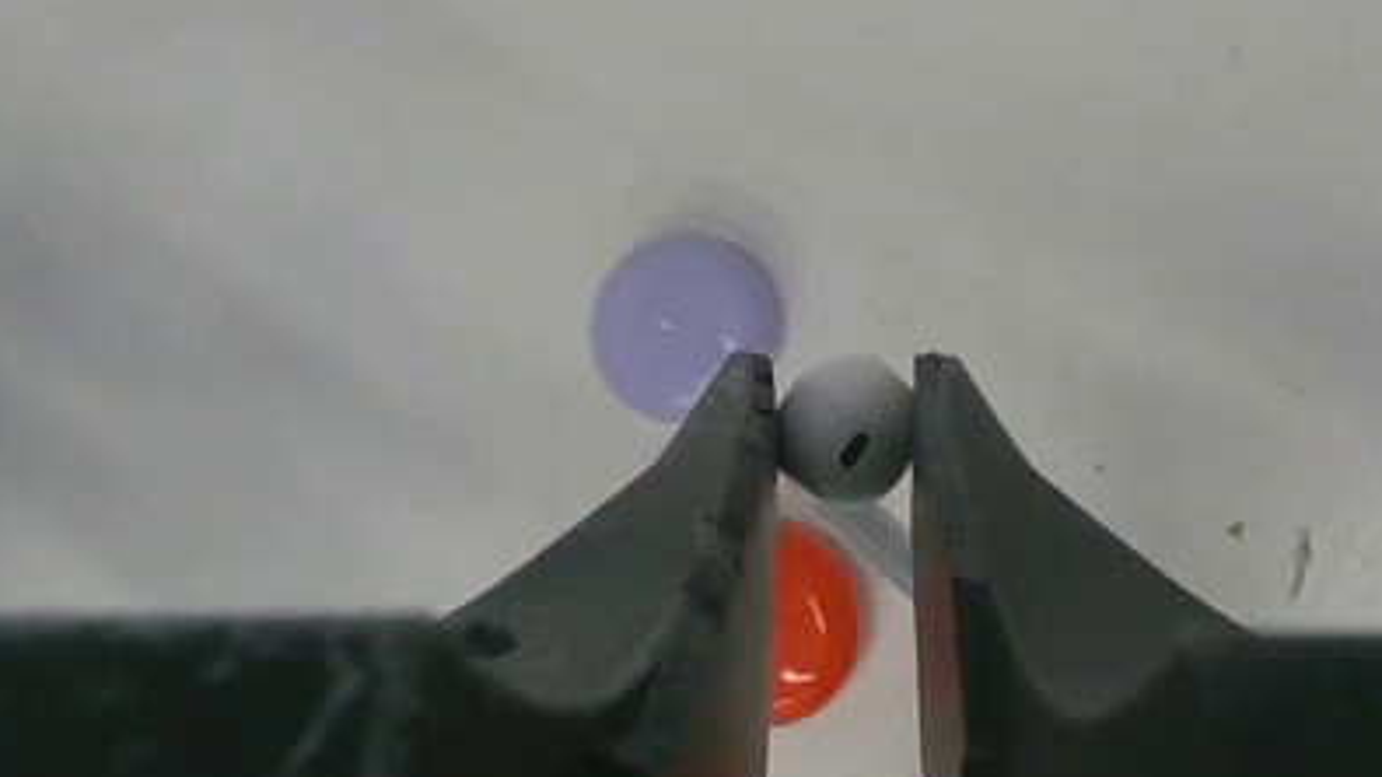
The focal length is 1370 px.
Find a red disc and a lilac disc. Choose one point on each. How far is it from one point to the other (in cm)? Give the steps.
Red disc: at (823, 596), depth ≈ 33.0 cm
Lilac disc: at (684, 302), depth ≈ 35.2 cm
Offset across the image ≈ 7.9 cm
Depth offset = 35.2 − 33.0 = 2.2 cm
Distance = √(offset across the image² + depth offset²) = √(7.9² + 2.2²) = 8.2 cm
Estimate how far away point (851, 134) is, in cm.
36.6
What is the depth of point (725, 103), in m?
0.378
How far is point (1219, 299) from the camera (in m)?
0.334
